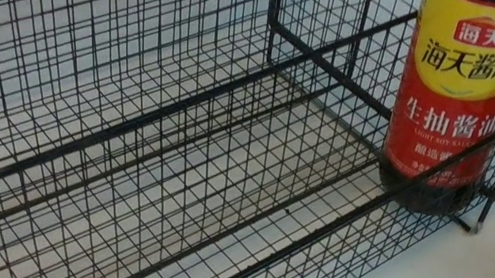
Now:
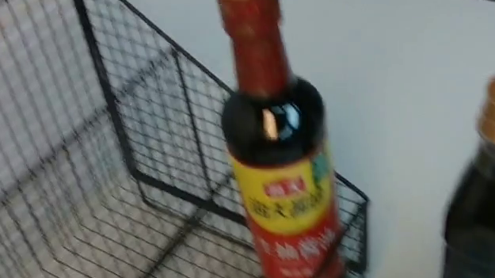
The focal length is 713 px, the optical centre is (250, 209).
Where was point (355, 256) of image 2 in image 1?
[493, 177]
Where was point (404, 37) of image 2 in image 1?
out of view
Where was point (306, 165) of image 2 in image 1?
out of view
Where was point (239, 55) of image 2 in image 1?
out of view
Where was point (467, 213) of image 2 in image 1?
out of view
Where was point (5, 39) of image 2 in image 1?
out of view
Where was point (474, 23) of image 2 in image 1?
out of view
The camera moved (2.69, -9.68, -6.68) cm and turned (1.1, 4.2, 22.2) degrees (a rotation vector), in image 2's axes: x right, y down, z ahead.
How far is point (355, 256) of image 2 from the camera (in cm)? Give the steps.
Same point in image 1: (493, 177)
Lens distortion: small
Corrected for the turn = (493, 177) rotated by (-1.1, -4.2, -22.2) degrees = (410, 113)
Parallax in y = 113 - 256 = -143 px
Pixels from centre = 113 - 209 = -96 px
Depth = (focal length · move down - pixels from centre · move ahead) / parallax = (713 · (-9.68) - (-96) · (-6.68)) / (-143) = (-6901.84 - 641.28) / (-143) = -7543.12 / (-143) = 52.7 cm
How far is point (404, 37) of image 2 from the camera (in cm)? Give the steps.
Same point in image 1: out of view, so can't triangulate
Depth by eye ≈ 85.2 cm
